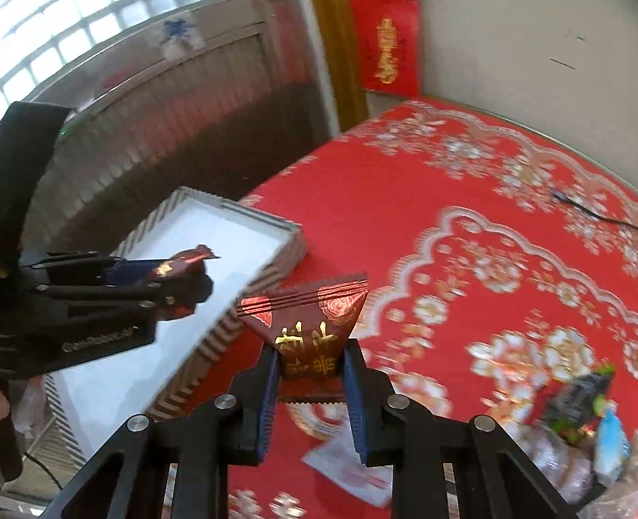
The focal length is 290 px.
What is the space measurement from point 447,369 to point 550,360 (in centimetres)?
9.8

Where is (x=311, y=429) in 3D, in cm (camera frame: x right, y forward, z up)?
(-0.5, 18.3, -12.3)

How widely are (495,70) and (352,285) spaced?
0.561m

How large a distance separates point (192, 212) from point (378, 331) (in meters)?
0.298

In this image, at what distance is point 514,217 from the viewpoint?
0.272 meters

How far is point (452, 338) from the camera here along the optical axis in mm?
207

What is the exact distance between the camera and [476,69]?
1.338 feet

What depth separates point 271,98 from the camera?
0.538 meters

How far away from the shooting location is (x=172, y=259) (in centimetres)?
17.2

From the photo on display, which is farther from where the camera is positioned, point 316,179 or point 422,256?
point 316,179

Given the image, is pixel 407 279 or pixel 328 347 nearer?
pixel 328 347

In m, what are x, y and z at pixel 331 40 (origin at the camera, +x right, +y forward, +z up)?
(0.032, 0.504, 0.486)

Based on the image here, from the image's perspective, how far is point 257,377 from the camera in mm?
86

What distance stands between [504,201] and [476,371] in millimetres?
211

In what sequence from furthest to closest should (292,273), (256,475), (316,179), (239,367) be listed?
(316,179) → (292,273) → (239,367) → (256,475)

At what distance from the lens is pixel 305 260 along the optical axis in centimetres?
28.6

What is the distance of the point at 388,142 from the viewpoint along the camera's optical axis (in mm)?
406

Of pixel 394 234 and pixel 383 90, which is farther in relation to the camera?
pixel 383 90

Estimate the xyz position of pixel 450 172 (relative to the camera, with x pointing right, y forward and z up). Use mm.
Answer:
(171, 337, 115)

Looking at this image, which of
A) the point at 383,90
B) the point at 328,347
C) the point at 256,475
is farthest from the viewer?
the point at 383,90

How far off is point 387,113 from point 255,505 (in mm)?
581

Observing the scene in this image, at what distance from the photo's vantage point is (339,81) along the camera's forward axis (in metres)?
0.582
